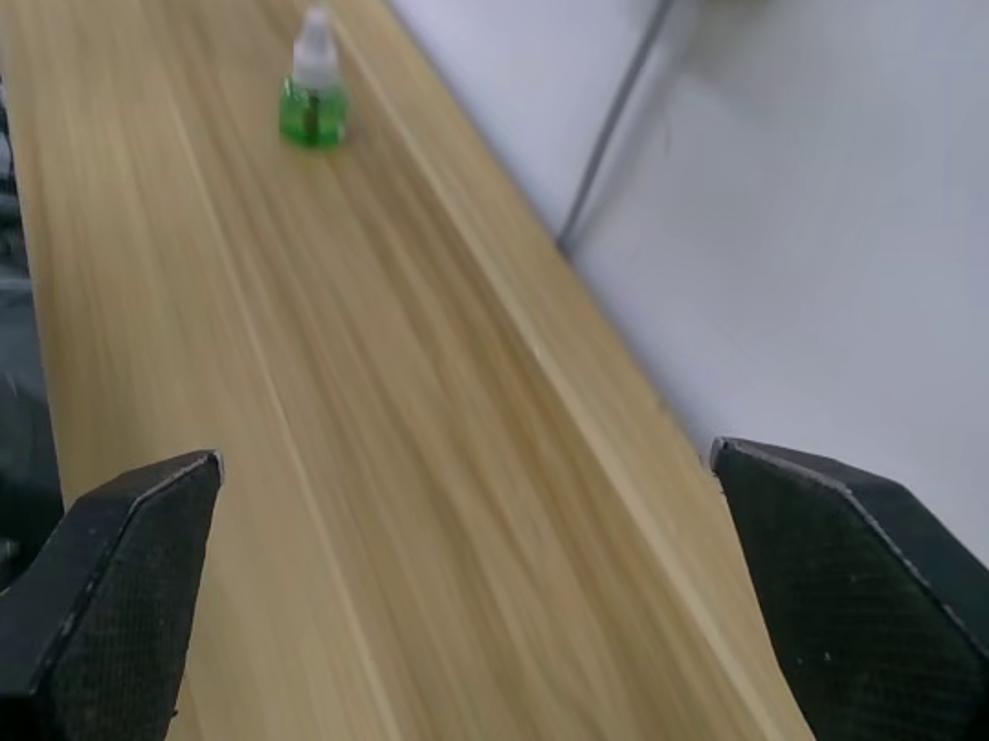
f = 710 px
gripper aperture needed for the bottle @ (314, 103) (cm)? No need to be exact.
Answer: About 3 cm.
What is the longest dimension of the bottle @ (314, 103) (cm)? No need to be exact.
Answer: Looks like 8 cm.
